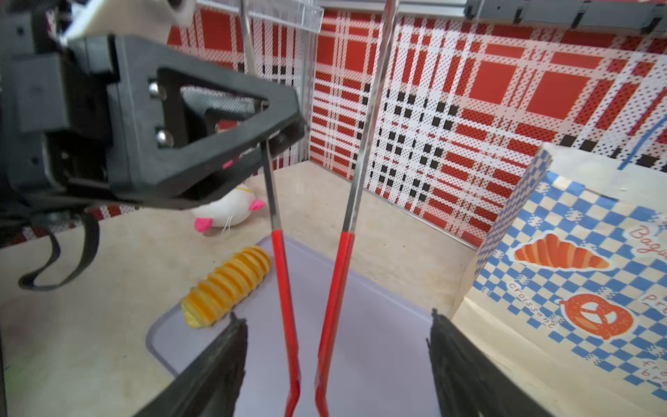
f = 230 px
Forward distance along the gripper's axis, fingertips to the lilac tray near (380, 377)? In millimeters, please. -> 120 mm.
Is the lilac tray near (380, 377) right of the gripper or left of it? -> Right, no doubt.
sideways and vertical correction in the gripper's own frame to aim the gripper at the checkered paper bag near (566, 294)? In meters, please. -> It's 0.262 m right and 0.118 m down.
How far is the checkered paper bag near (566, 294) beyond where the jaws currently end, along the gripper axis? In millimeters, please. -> Around 128 mm to go.
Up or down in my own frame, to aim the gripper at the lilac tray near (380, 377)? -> Shift down.
